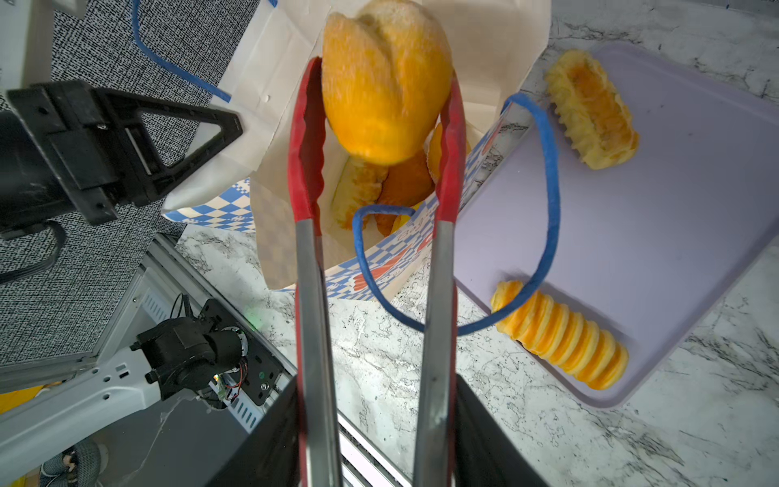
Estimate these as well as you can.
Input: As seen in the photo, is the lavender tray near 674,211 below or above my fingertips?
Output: above
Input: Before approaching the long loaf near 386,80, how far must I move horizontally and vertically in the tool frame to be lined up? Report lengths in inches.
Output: 0.2 inches to the right; 3.5 inches up
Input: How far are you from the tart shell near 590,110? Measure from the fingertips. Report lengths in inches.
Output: 15.7 inches
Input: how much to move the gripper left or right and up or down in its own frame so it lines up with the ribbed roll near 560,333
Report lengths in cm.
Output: 20.5 centimeters to the right; 14.0 centimeters down
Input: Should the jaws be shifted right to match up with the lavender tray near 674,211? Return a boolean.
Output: true
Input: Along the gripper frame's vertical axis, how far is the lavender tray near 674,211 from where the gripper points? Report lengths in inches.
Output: 1.4 inches down
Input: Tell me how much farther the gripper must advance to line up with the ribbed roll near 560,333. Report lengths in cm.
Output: 15.9 centimeters
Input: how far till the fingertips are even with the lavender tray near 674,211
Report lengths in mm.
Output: 237 millimeters
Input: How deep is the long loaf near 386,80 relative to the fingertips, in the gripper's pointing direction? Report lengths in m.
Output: 0.061 meters
